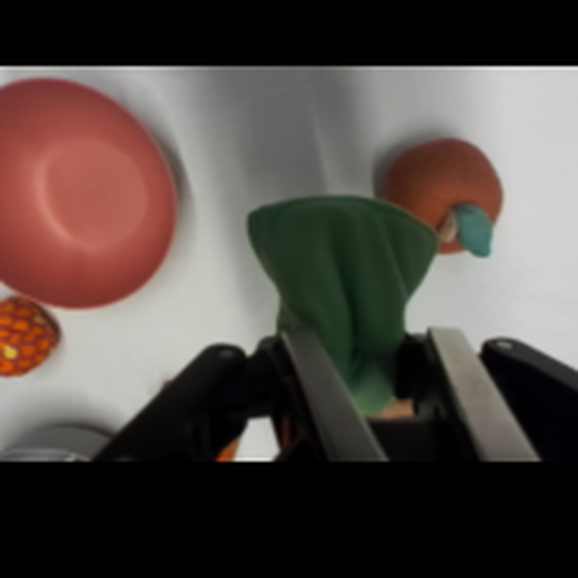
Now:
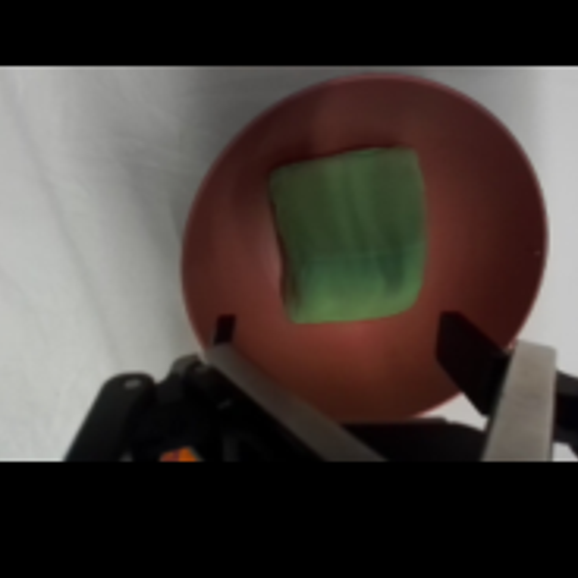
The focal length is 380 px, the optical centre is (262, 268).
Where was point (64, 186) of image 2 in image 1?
out of view
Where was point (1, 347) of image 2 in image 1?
out of view
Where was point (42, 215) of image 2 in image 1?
out of view
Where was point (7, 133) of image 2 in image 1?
out of view
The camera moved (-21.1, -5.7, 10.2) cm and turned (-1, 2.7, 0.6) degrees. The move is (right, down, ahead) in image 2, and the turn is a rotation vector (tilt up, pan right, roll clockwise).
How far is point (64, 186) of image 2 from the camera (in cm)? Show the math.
Same point in image 1: out of view, so can't triangulate
Estimated depth ~ 21.7 cm
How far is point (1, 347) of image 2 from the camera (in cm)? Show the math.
Same point in image 1: out of view, so can't triangulate
Estimated depth ~ 24.2 cm
